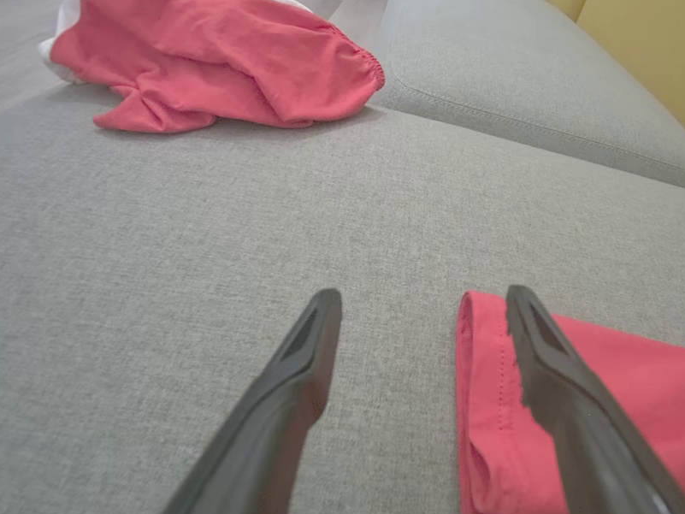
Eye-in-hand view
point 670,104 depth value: 73.0 cm
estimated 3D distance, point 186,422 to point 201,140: 18.8 cm
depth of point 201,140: 28.6 cm
